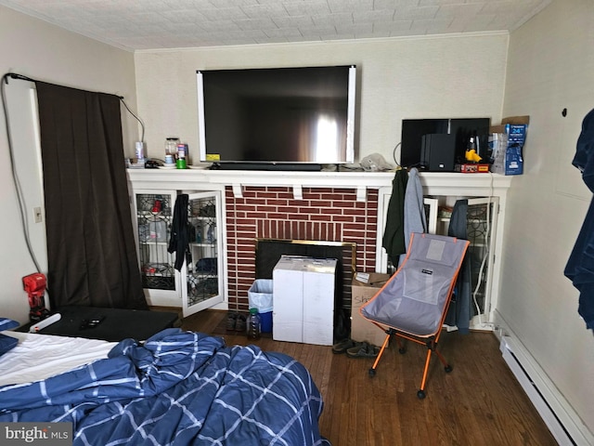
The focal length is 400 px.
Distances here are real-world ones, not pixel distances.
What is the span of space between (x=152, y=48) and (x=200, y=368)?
292cm

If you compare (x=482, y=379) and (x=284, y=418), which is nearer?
(x=284, y=418)

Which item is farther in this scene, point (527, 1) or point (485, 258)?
point (485, 258)

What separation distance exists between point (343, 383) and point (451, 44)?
8.88 feet

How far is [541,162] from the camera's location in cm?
253

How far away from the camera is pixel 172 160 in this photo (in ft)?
11.7

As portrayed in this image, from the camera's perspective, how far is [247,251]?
12.2ft

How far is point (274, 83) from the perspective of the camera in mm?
3232

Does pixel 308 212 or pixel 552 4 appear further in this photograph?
pixel 308 212

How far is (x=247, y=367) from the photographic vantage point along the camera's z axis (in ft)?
6.01

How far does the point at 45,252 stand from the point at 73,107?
1065 mm

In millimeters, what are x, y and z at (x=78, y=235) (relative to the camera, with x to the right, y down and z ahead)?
(-1647, 94, 2979)

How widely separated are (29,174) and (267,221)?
1.85m

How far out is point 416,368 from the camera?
287 centimetres

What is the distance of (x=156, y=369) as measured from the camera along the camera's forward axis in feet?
5.70

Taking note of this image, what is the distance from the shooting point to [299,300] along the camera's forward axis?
126 inches

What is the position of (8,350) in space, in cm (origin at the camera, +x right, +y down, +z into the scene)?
(-147, 65, 201)

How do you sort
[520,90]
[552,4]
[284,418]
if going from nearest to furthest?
[284,418] < [552,4] < [520,90]

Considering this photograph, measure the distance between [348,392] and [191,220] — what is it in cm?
204

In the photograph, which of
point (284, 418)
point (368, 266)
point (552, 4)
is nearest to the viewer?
point (284, 418)

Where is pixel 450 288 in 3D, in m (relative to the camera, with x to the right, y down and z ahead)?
(1.06, 0.45, 2.71)

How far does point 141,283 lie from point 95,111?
1535 mm

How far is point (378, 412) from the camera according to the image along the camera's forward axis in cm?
240
